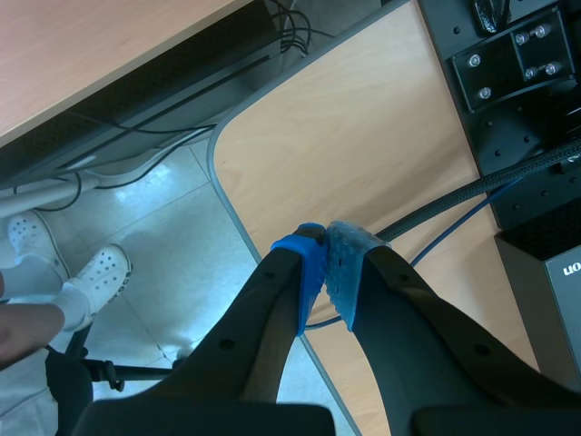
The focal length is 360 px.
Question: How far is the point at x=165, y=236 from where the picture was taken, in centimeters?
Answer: 111.0

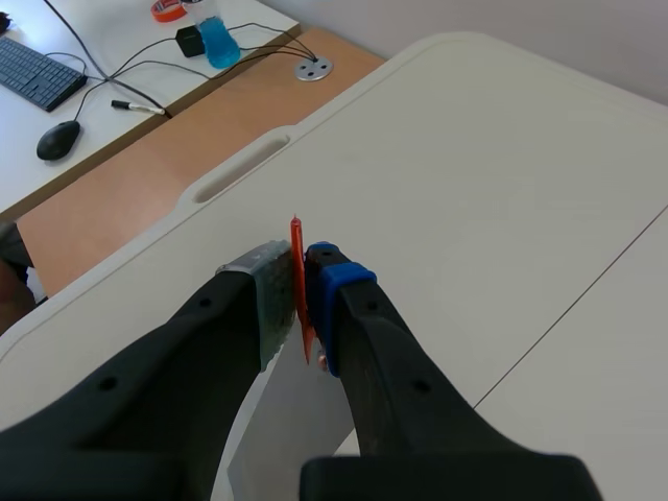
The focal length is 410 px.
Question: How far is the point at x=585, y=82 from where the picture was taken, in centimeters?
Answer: 34.9

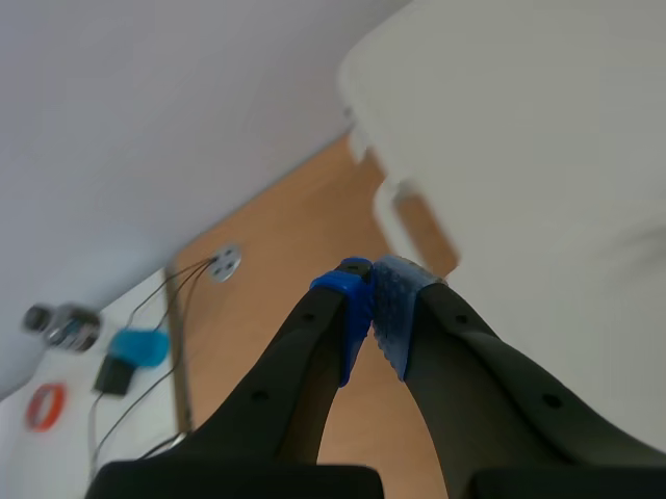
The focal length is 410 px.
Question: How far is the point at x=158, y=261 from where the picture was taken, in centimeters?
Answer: 84.9

